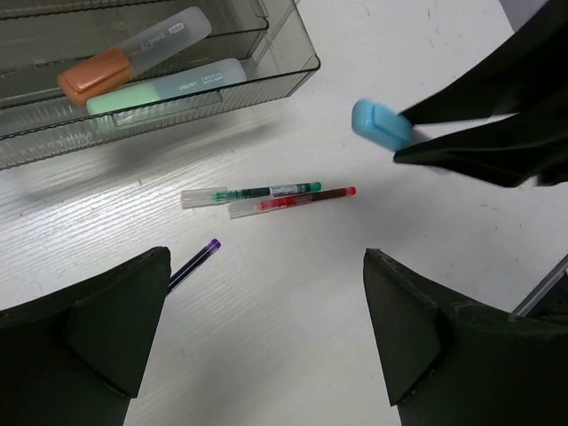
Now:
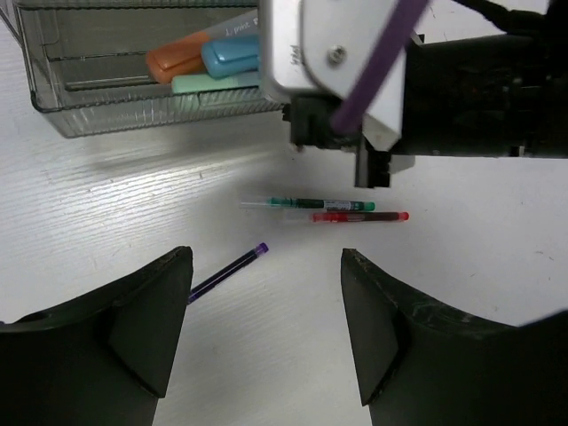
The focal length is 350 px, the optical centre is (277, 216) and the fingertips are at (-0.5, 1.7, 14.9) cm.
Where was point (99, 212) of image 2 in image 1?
[37, 235]
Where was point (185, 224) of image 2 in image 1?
[131, 232]
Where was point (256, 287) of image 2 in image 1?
[215, 283]
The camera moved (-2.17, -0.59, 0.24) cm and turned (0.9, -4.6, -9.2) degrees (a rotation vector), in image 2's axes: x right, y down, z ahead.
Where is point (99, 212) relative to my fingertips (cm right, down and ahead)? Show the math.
Match in image 1: (37, 235)
Lens distortion: small, but the point shifts too little to triangulate reliably
Depth ≈ 28.1 cm
Right of the camera = (x − centre x) × depth / focal length = (99 − 277) × 28.1 / 350 = -14.3 cm
Down from the camera = (y − centre y) × depth / focal length = (212 − 216) × 28.1 / 350 = -0.3 cm
From the fingertips = (right, down, depth) − fingertips = (-14.3, -0.3, 28.1) − (-0.5, 1.7, 14.9) = (-13.8, -2.0, 13.2) cm
Between the fingers? no
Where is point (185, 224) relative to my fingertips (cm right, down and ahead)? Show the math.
Match in image 1: (131, 232)
Lens distortion: small, but the point shifts too little to triangulate reliably
Depth ≈ 30.2 cm
Right of the camera = (x − centre x) × depth / focal length = (185 − 277) × 30.2 / 350 = -7.9 cm
Down from the camera = (y − centre y) × depth / focal length = (224 − 216) × 30.2 / 350 = 0.7 cm
From the fingertips = (right, down, depth) − fingertips = (-7.9, 0.7, 30.2) − (-0.5, 1.7, 14.9) = (-7.4, -1.0, 15.3) cm
Between the fingers? no
